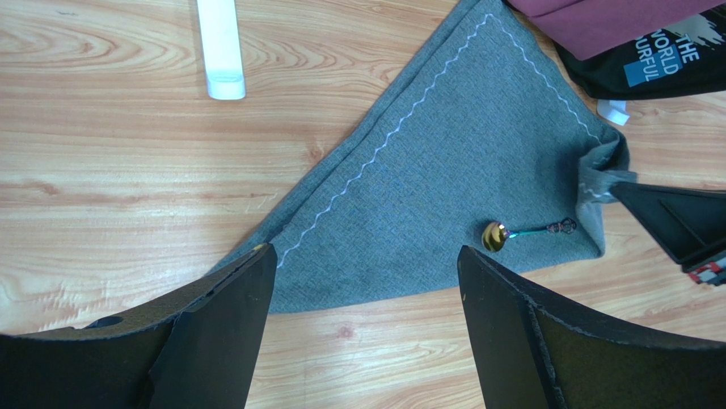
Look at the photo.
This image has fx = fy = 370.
Q: The point at column 469, row 40 and the spoon near column 528, row 230: distance? Roughly is fine.
A: 0.23 metres
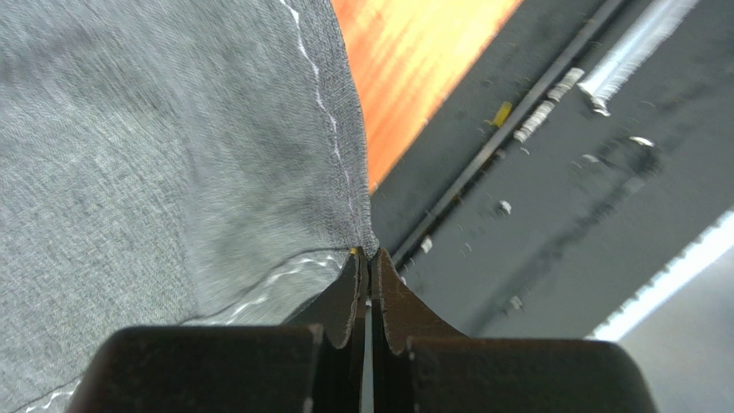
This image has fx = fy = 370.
Q: The napkin near column 172, row 155 and the black rail near column 534, row 189: distance? Roughly is fine.
A: 0.18 metres
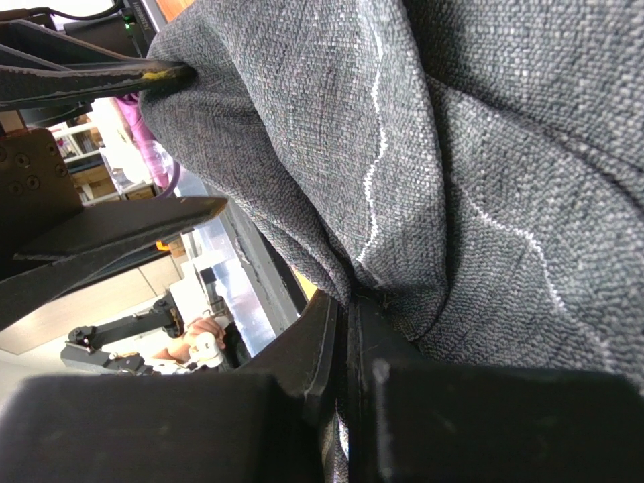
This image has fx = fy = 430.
Q: The point at column 270, row 275 and the napkin near column 524, row 182: distance? Roughly is fine.
A: 0.28 metres
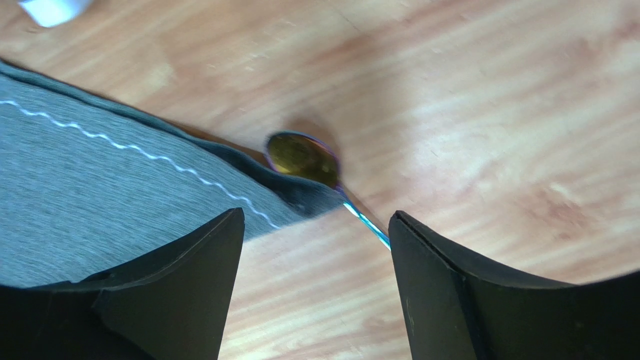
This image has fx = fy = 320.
Q: The point at column 52, row 27 and the handle near column 368, row 222: distance? Roughly is fine.
A: 0.24 metres
